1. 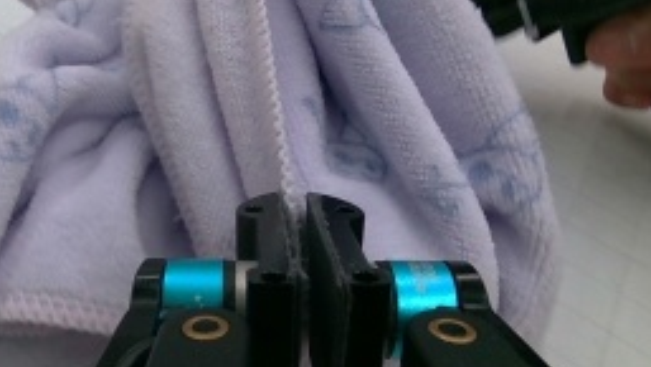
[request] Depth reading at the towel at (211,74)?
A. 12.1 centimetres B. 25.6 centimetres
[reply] A
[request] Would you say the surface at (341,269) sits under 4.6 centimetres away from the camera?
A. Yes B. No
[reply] B
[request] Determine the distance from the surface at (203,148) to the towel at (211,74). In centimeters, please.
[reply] 1.7 centimetres
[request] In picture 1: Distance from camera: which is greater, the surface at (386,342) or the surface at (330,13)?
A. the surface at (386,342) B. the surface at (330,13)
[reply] B
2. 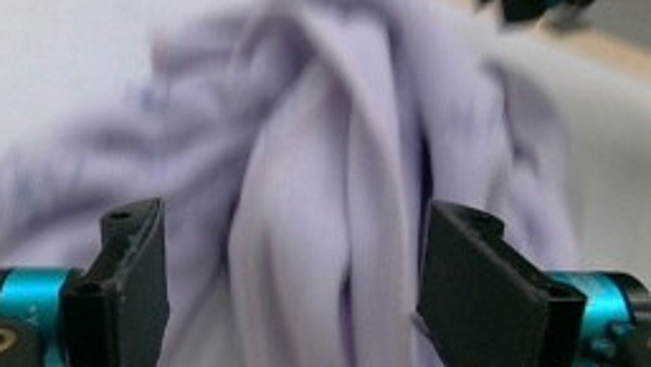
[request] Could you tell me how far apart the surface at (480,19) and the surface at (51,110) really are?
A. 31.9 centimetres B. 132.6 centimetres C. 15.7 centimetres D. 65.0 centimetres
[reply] A
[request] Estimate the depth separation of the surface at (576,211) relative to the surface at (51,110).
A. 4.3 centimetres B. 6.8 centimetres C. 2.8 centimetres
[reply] A
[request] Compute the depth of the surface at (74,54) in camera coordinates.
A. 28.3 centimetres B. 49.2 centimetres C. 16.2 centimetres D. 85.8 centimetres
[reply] A
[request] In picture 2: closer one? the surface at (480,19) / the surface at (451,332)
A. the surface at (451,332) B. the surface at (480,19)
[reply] A
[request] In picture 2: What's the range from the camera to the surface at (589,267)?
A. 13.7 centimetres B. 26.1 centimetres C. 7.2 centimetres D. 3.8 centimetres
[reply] B
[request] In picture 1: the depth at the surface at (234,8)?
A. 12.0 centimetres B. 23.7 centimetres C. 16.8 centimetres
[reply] A
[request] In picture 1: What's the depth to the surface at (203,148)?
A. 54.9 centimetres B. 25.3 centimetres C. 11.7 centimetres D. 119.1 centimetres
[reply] C
